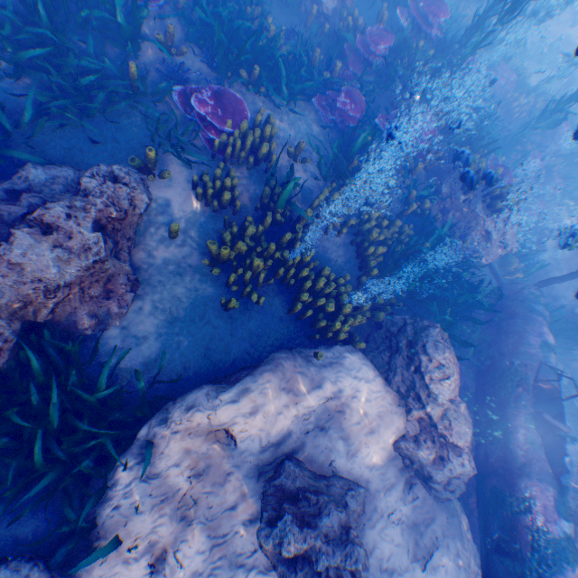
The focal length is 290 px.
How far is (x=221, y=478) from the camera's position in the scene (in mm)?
4078

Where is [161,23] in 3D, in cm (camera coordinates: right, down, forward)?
(-290, -601, 655)

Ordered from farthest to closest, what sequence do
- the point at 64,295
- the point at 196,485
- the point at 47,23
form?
the point at 47,23 → the point at 196,485 → the point at 64,295

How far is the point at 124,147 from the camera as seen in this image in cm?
536

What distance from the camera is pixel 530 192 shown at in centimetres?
1230

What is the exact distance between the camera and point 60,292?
359 centimetres

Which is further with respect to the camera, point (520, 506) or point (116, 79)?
point (116, 79)

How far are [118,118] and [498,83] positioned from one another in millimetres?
15064

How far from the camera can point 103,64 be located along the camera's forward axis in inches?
203

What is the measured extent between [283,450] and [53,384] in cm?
314

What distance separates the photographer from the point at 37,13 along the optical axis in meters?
5.00

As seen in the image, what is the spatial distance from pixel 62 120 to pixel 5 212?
2460 mm

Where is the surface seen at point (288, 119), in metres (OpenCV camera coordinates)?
(-0.01, -4.31, 7.36)

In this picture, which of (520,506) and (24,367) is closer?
(24,367)

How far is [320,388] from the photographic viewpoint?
464 centimetres

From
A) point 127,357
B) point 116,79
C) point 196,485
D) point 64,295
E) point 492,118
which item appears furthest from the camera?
point 492,118

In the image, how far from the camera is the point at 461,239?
8.02m

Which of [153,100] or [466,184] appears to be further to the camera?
[466,184]

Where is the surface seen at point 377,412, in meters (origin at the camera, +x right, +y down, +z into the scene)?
(1.54, 2.14, 5.01)

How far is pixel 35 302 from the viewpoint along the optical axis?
3494mm

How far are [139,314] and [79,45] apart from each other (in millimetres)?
5372

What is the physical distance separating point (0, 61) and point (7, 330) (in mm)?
4800

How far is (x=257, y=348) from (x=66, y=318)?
2.89 metres
